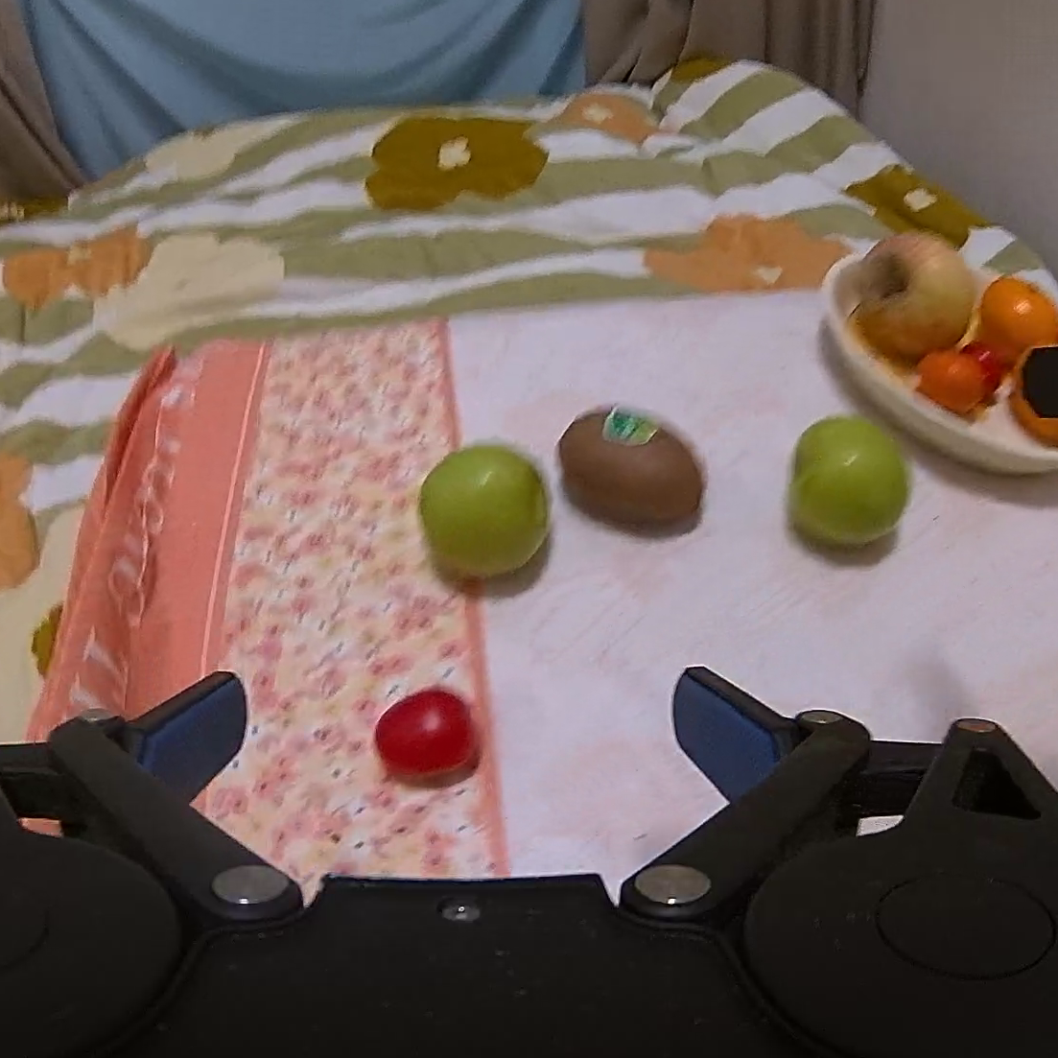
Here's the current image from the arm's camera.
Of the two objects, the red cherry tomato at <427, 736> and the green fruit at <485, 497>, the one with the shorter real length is the red cherry tomato.
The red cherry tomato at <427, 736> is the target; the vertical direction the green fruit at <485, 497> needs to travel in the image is down.
